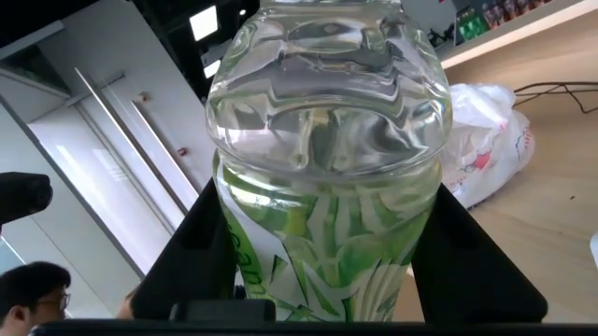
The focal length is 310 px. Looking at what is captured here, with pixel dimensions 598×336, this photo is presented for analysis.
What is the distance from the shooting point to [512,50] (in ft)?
2.19

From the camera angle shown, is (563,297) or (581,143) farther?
(581,143)

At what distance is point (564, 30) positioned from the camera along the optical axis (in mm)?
561

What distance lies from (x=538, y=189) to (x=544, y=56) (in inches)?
14.57

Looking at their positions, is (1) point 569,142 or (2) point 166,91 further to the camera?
(2) point 166,91

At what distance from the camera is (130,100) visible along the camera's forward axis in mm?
3168

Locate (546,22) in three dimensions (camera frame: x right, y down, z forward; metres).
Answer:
(0.403, -0.237, 0.490)

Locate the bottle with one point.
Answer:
(327,187)

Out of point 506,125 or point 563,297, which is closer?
point 563,297

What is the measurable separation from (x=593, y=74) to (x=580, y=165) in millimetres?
282

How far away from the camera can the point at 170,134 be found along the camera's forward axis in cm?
325.2

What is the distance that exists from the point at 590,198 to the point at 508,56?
458 millimetres

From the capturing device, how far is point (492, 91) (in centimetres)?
50.8

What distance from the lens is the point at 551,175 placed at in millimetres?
433

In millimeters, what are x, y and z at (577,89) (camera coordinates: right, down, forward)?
(536, -152, 578)

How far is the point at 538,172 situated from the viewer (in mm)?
457

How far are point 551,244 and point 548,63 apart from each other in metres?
0.48

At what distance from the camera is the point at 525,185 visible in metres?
0.45
